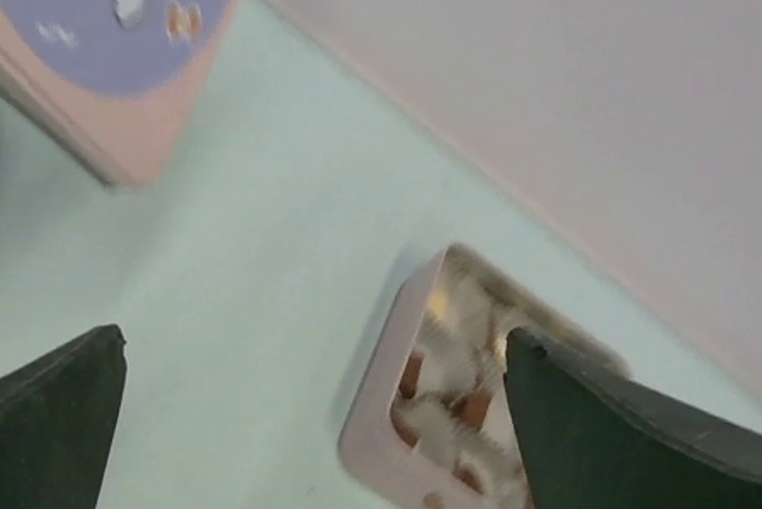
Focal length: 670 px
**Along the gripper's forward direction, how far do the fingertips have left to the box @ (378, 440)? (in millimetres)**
81 millimetres forward.

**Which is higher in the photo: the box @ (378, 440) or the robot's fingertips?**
The robot's fingertips are higher in the photo.

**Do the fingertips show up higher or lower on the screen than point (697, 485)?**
The fingertips are higher in the image.

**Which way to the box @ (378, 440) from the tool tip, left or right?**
I'd say right.

